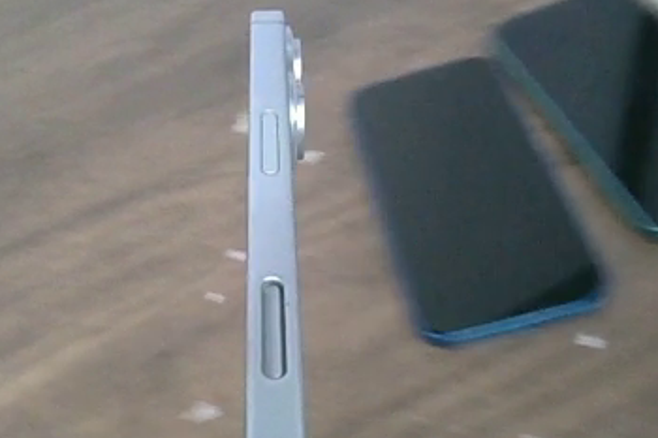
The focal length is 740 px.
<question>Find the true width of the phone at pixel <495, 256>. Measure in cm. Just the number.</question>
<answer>7.1</answer>
